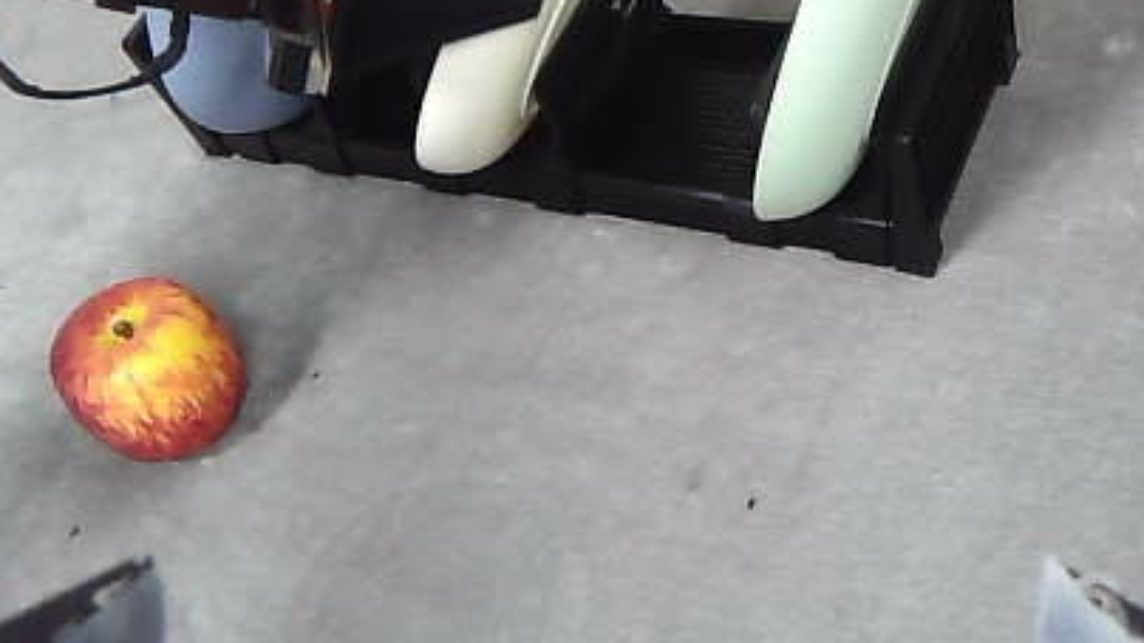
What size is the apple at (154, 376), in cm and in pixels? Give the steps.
Real size ≈ 7.8 cm
Edges: (88, 301), (212, 442)
Size in pixels = √((212 - 88)² + (442 - 301)²) = 188 px
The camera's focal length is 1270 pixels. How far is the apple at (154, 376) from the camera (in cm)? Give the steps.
Distance = focal length · real size / size in pixels = 1270 · 7.8 / 188 = 52.7 cm
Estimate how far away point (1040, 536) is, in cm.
42.8
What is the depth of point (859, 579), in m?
0.438
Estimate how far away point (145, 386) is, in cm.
51.5
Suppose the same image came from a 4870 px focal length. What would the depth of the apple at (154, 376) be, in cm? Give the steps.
Distance = focal length · real size / size in pixels = 4870 · 7.8 / 188 = 202.1 cm
